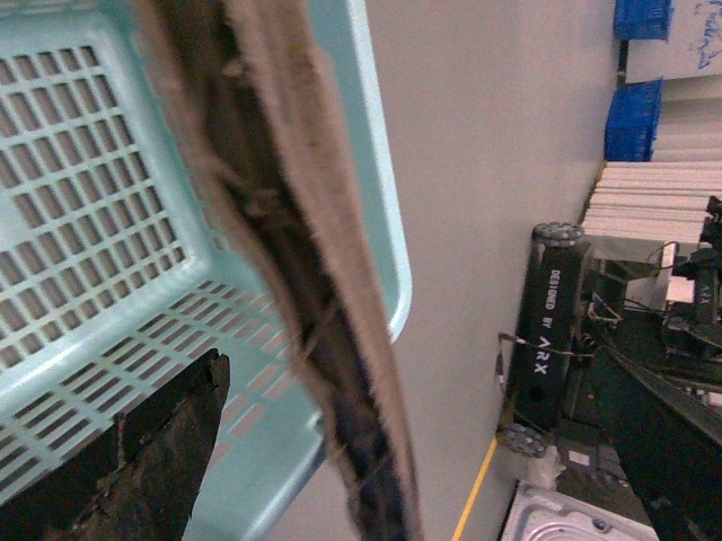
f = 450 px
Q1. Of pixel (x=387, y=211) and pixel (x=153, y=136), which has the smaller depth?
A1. pixel (x=387, y=211)

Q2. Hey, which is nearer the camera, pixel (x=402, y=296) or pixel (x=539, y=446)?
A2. pixel (x=402, y=296)

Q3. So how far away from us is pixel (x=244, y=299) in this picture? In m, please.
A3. ~0.366 metres

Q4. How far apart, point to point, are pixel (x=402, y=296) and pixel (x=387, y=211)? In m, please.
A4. ~0.068 metres

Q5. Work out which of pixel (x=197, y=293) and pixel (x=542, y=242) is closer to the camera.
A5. pixel (x=197, y=293)

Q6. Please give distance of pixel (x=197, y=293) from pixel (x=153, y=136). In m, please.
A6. ~0.130 metres

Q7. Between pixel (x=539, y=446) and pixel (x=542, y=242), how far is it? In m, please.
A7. ~0.624 metres

